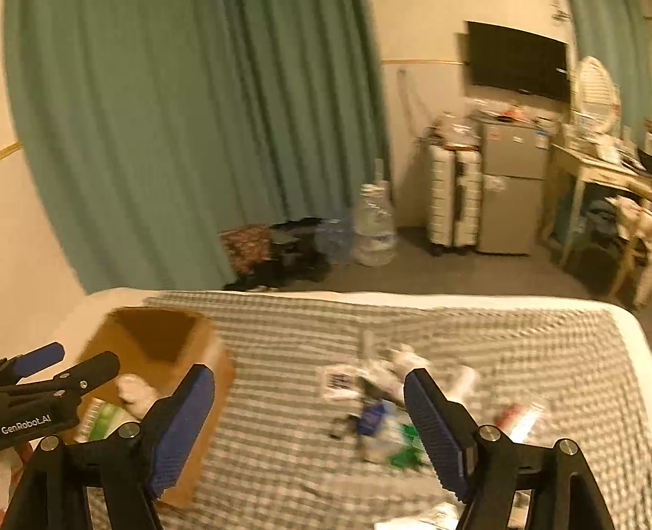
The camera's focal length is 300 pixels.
(1) Find a bed and give the pixel.
Solution: (483, 333)
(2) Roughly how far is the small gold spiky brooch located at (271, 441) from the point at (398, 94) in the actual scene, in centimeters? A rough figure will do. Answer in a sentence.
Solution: There isn't a small gold spiky brooch in this view.
